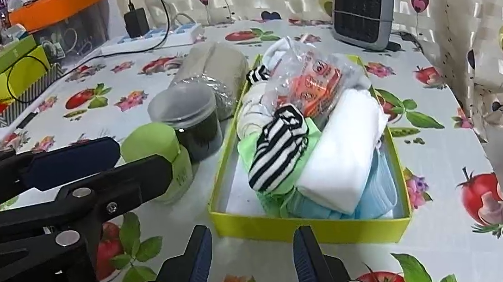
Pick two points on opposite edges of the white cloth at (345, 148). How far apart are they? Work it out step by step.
Real size ≈ 4.4 cm
Endpoints: (320, 136), (371, 162)
Size in the image = √((371 − 320)² + (162 − 136)²) = 57 px
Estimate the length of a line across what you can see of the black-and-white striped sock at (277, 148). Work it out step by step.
Real size ≈ 7.1 cm
Endpoints: (253, 189), (300, 112)
Size in the image = √((300 − 253)² + (189 − 112)²) = 90 px
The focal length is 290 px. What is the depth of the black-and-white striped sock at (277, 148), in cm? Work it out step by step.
Depth = focal length × real size ÷ size in the image = 290 × 7.1 ÷ 90 = 22.9 cm
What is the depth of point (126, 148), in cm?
22.8
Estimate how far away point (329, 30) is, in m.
0.55
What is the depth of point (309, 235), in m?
0.11
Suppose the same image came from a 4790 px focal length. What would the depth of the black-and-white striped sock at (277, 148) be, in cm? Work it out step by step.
Depth = focal length × real size ÷ size in the image = 4790 × 7.1 ÷ 90 = 377.9 cm
